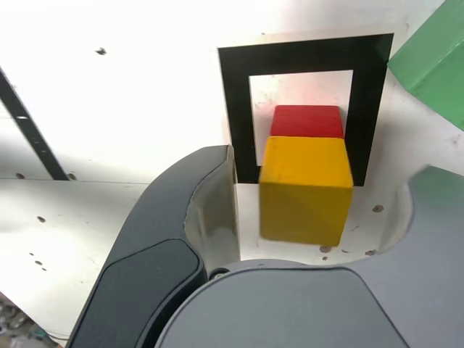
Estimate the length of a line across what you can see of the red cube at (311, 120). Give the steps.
Physical span ≈ 4.0 cm
Opposite edges: (273, 119), (342, 122)
Apparent span = √((342 − 273)² + (122 − 119)²) = 69 px
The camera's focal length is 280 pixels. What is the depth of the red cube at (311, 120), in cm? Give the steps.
Depth = focal length × physical span / apparent span = 280 × 4.0 / 69 = 16.2 cm
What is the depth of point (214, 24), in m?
0.164
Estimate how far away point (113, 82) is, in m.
0.201
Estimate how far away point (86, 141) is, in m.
0.241
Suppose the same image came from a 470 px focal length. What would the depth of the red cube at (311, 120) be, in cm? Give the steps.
Depth = focal length × physical span / apparent span = 470 × 4.0 / 69 = 27.2 cm
